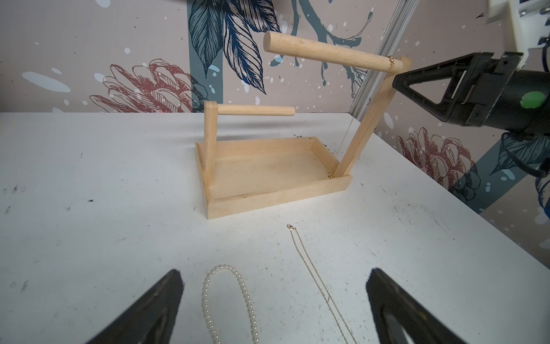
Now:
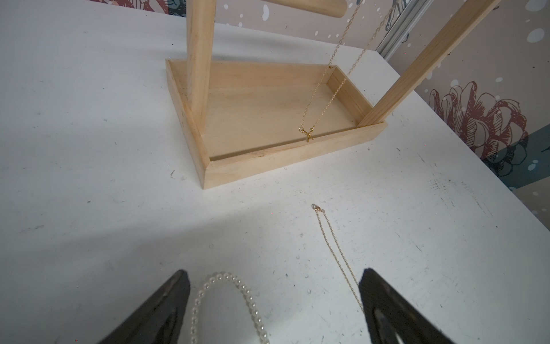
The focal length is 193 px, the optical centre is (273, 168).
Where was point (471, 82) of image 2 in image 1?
[422, 128]
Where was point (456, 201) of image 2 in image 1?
[413, 220]
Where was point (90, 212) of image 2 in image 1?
[149, 231]
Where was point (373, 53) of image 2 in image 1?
[345, 116]
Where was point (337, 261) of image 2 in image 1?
[304, 261]
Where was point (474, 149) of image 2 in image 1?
[441, 179]
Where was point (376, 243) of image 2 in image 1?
[336, 250]
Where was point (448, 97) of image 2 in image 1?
[409, 141]
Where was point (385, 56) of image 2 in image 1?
[356, 116]
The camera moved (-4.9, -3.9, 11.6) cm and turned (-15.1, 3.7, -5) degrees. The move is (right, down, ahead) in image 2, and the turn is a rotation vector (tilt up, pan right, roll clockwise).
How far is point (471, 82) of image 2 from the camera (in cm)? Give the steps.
In image 1: (422, 128)
Lens distortion: small, but non-square pixels can throw off triangulation
Depth by eye: about 49.6 cm
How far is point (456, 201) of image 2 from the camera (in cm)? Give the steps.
In image 1: (413, 220)
Lens distortion: small
Without the rotation = (413, 220) rotated by (15.1, -3.7, 5) degrees = (387, 177)
Shift in x = 387 - 456 = -69 px
Pixels from centre = 387 - 273 = 114 px
Depth = (focal length * move right - pixels from centre * move ahead) / shift = (193 * (-4.9) - 114 * 11.6) / (-69) = (-945.7 - 1322.4) / (-69) = -2268.1 / (-69) = 32.9 cm
